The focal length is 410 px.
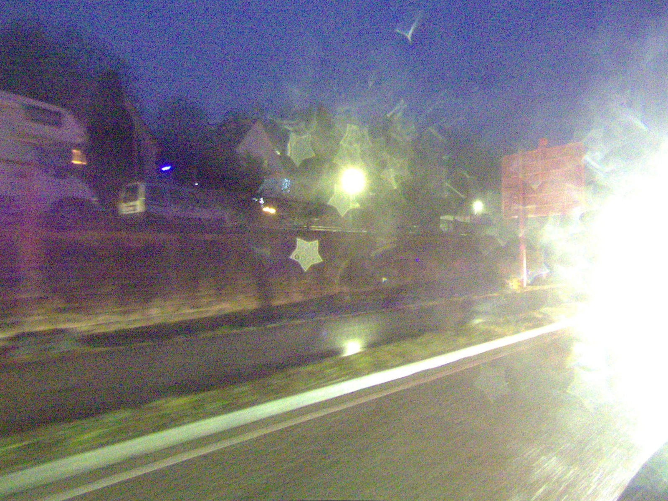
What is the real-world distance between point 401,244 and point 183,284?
13420 millimetres

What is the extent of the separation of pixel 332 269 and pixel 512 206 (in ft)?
25.7

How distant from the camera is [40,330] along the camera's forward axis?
293 inches

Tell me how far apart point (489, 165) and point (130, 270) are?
262ft

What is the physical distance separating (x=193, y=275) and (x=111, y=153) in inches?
958

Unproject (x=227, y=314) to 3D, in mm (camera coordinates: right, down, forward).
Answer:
(-2836, 1639, 11064)

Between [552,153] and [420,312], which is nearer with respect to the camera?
[420,312]

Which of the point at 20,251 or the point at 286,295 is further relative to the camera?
the point at 286,295

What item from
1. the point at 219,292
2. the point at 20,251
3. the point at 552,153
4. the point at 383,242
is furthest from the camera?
the point at 383,242

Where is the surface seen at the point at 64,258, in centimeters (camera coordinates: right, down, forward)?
(-512, 14, 792)

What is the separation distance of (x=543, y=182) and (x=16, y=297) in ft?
54.3

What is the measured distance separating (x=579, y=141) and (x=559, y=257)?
37.2 m

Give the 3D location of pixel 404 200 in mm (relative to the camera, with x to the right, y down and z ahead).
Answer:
(8885, -6071, 52231)

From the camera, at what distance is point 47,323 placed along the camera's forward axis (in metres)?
7.55

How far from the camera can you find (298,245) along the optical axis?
14.1 m

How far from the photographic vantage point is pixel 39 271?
297 inches

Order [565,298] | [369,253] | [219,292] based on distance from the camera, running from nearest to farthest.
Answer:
[219,292], [565,298], [369,253]

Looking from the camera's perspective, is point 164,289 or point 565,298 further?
point 565,298

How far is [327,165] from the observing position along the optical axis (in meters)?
42.7

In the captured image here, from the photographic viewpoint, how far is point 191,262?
10337 millimetres

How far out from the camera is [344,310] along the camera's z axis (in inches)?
428

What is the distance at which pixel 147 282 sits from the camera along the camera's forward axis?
930cm

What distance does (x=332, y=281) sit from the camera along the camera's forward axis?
15628mm
